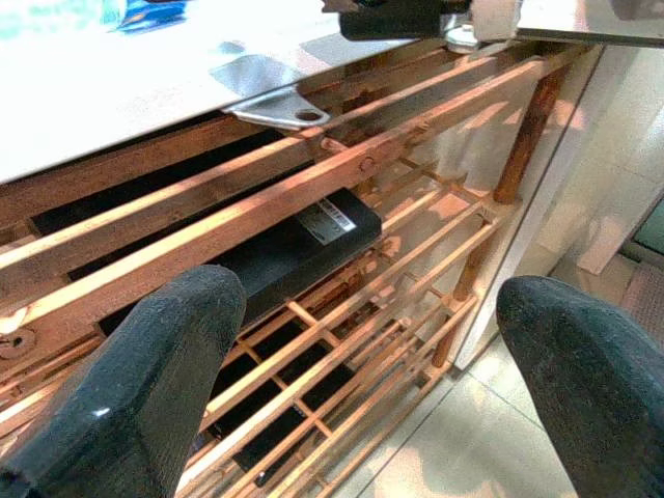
(1) Which is more close to camera, point <340, 135> or point <643, 186>?
Solution: Point <340, 135>
(2) How far off is point <577, 80> from whoever took this picture in cm?
Solution: 42.4 cm
(3) distance point <340, 135> and point <209, 285>
In cm, please.
Solution: 14.4 cm
(4) Which of point <209, 285> or point <515, 138> is the shorter distance from the camera?
Solution: Point <209, 285>
(5) How far away from the viewer does point <492, 423> sit in cm?
Solution: 84.4 cm
(6) How far does the camera sit from point <557, 184> in cm?
Solution: 52.3 cm
(7) Find the real distance, not the image one, between point <492, 423> and point <643, 186>. In cm, please.
Solution: 66.7 cm
